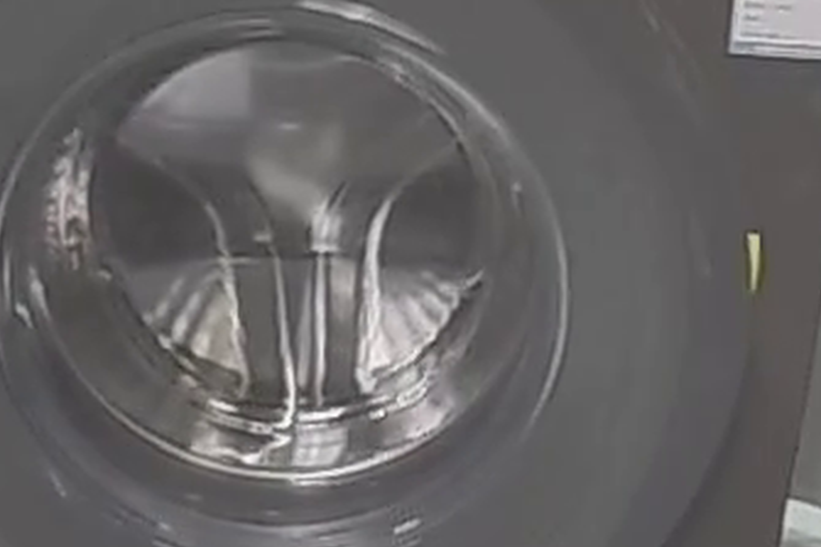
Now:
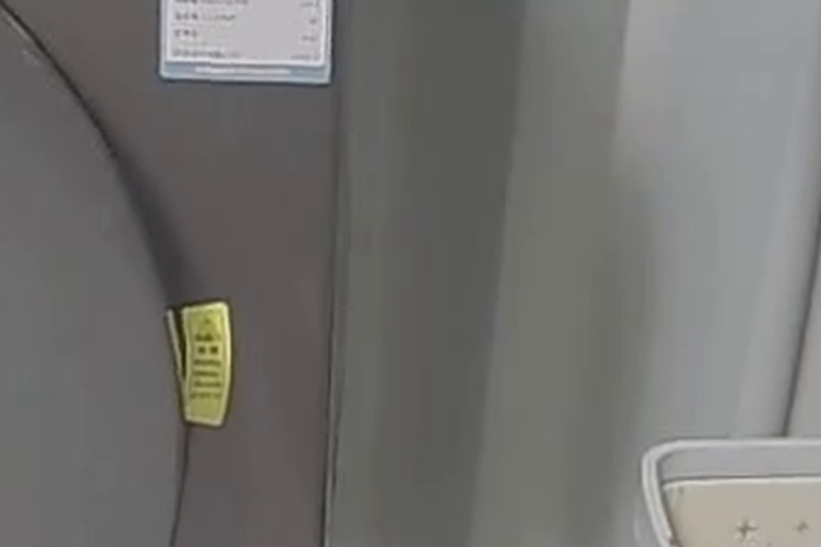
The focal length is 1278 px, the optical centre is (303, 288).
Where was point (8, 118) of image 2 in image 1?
[639, 82]
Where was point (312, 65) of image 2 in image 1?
out of view
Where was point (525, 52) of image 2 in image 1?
hidden
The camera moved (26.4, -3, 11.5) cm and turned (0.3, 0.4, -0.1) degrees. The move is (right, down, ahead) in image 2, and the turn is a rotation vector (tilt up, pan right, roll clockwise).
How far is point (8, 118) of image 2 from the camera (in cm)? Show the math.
Same point in image 1: (639, 82)
Lens distortion: small
Corrected for the turn = (639, 82) rotated by (-0.3, -0.4, 0.1) degrees = (630, 90)
Disparity in x = 630 - 8 = 622 px
Pixels from centre = 630 - 303 = 327 px
Depth = (focal length * move right - pixels from centre * move ahead) / disparity = (1278 * 26.4 - 327 * 11.5) / 622 = (33739.2 - 3760.5) / 622 = 29978.7 / 622 = 48.2 cm
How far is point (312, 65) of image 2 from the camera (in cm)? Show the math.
Same point in image 1: out of view, so can't triangulate
Depth ≈ 50.2 cm
